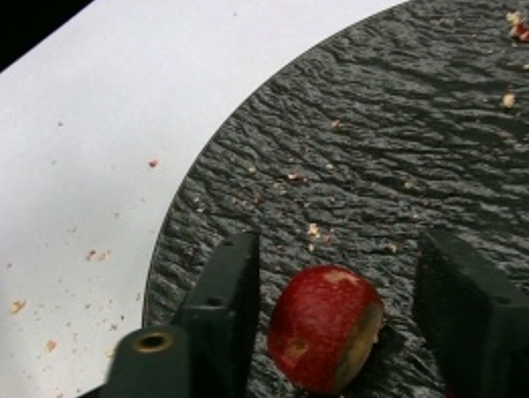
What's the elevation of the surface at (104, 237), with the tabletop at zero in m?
0.000 m
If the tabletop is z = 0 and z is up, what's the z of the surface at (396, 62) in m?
0.016 m
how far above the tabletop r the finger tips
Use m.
0.035 m
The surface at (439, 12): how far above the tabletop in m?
0.021 m
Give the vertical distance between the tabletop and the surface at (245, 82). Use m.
0.000 m
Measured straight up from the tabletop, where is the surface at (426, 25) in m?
0.019 m
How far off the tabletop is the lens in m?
0.128 m
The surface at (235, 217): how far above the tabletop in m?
0.016 m
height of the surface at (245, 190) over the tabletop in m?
0.016 m
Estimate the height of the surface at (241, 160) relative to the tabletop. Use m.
0.018 m
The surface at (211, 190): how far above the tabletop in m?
0.020 m
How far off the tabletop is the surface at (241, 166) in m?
0.018 m
